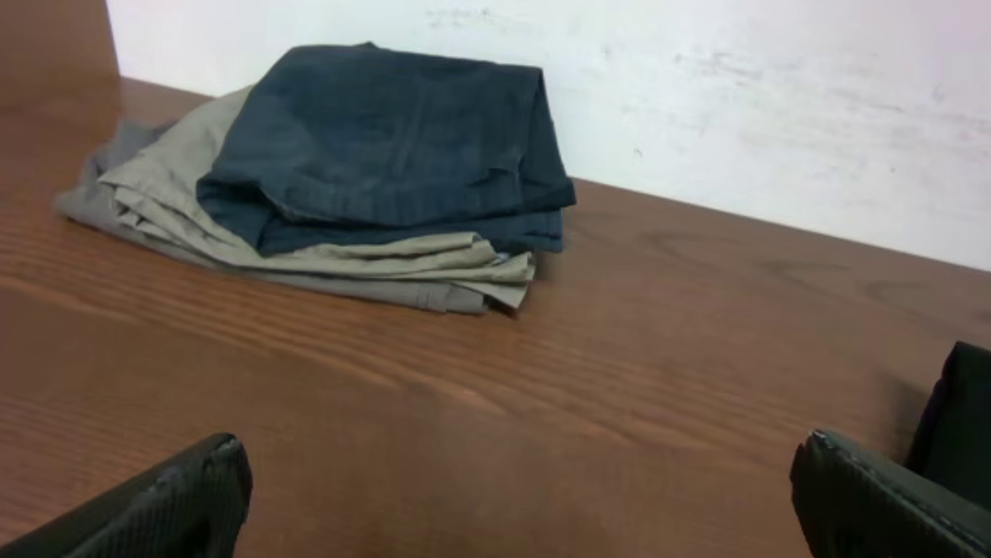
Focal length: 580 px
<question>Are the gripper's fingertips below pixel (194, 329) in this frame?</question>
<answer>Yes.</answer>
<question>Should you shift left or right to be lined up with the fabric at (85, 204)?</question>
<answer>Left.</answer>
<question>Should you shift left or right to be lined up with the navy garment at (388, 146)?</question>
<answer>Left.</answer>
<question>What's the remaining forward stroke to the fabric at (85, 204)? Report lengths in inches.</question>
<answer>11.2 in.</answer>
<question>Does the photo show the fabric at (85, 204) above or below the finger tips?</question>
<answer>Above.</answer>
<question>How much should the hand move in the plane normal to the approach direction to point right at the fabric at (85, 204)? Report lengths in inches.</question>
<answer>11.5 in left, 2.4 in down.</answer>
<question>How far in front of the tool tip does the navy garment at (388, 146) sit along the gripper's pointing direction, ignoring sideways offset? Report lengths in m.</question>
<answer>0.352 m.</answer>
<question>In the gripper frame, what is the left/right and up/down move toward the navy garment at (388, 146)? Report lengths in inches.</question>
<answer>4.0 in left, 1.6 in down.</answer>
